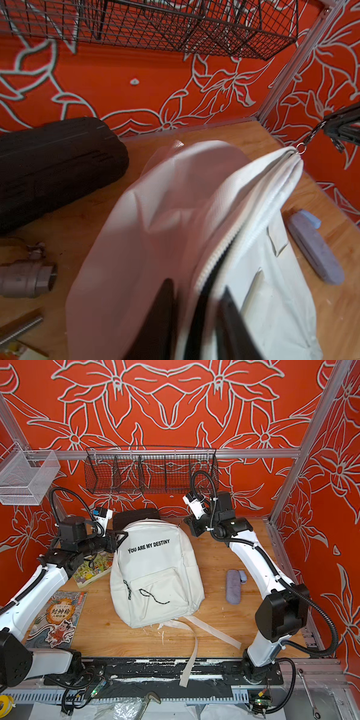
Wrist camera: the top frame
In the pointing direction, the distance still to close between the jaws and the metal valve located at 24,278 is 118 mm.
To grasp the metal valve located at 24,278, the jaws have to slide left.
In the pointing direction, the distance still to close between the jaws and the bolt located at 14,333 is 82 mm.
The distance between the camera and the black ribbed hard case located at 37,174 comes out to 321 mm.
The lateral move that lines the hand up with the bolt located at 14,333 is 220 mm left.
